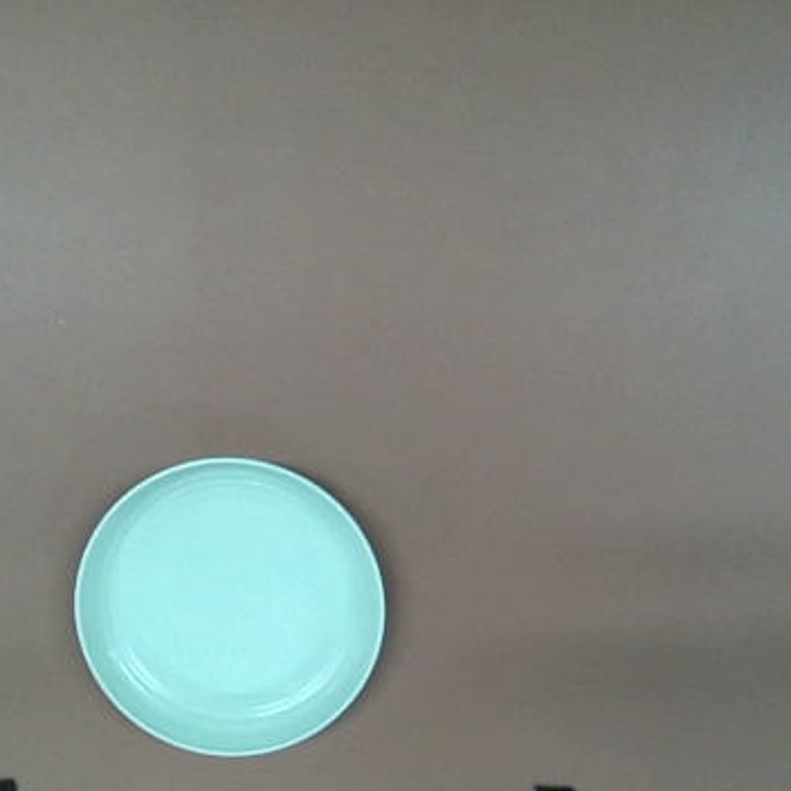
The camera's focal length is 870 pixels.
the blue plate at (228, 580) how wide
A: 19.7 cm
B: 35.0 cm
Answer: A
